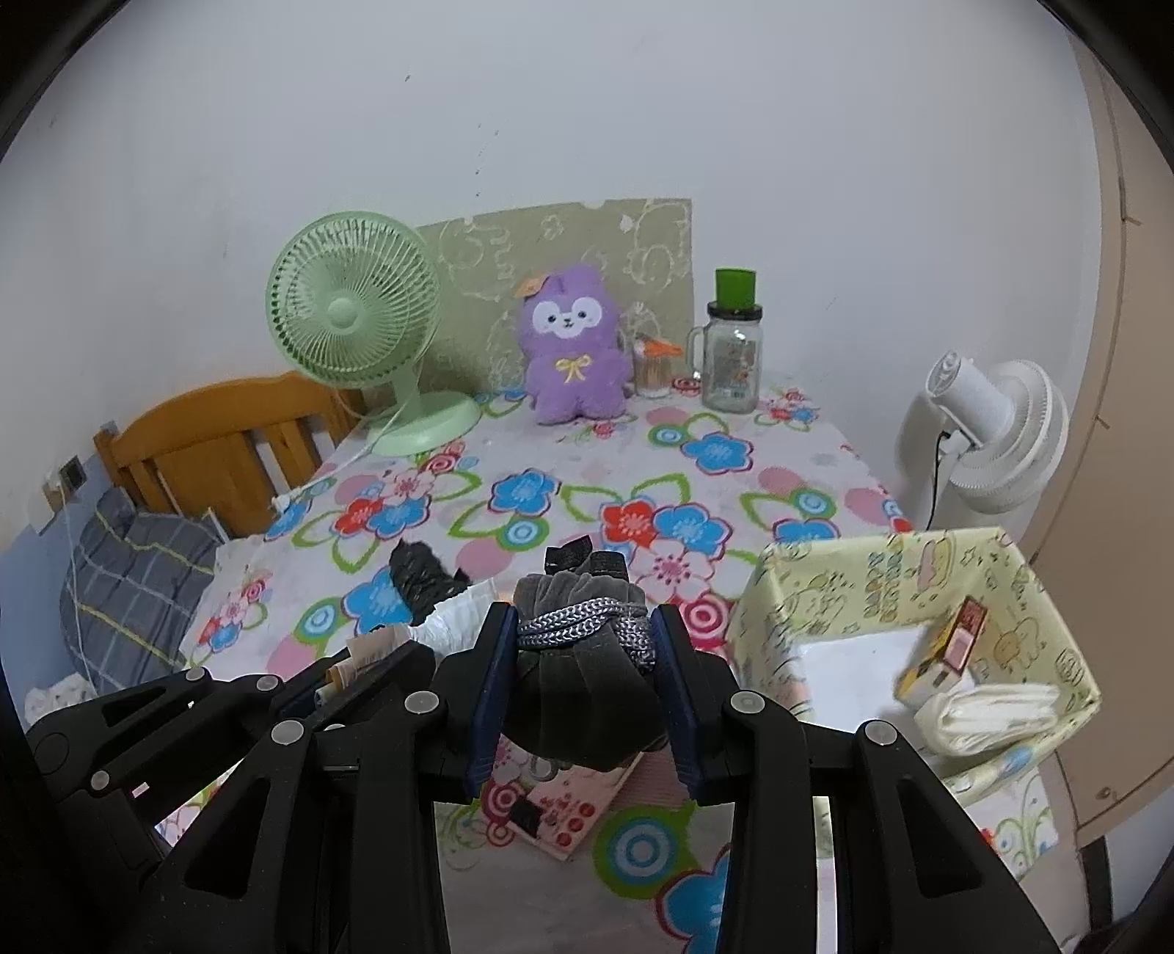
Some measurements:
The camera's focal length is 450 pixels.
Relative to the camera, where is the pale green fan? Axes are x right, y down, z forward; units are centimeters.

(-24.8, -19.3, 41.3)

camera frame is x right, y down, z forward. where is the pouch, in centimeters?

(-0.1, 3.7, 10.3)

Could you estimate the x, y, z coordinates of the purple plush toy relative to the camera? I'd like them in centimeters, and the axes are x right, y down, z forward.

(-0.8, -19.9, 54.5)

